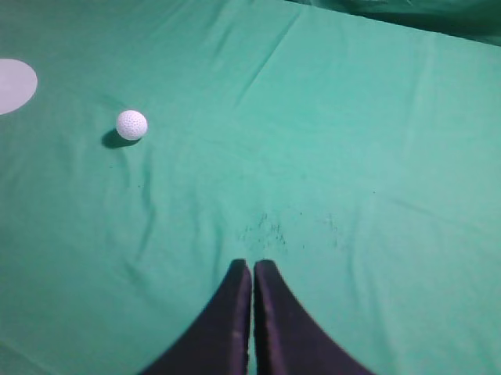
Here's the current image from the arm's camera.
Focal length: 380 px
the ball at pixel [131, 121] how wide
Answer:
Approximately 1.5 inches
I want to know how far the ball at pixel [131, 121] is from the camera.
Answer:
Approximately 19.6 inches
